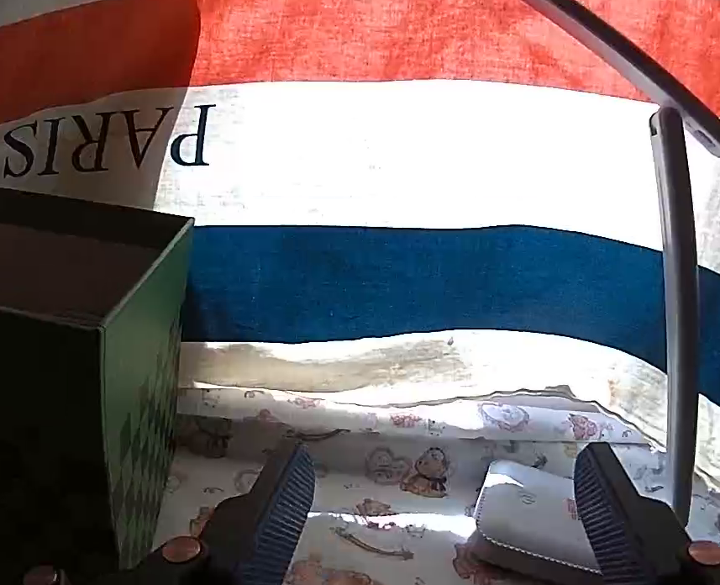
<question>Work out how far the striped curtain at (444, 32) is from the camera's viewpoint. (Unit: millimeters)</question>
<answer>234 mm</answer>
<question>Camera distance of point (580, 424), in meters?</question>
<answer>0.325 m</answer>
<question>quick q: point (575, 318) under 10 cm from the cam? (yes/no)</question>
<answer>no</answer>
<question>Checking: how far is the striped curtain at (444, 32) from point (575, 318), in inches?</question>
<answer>6.9 in</answer>
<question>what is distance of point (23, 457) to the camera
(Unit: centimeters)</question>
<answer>12.0 cm</answer>
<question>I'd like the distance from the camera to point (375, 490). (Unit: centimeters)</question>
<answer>28.2 cm</answer>
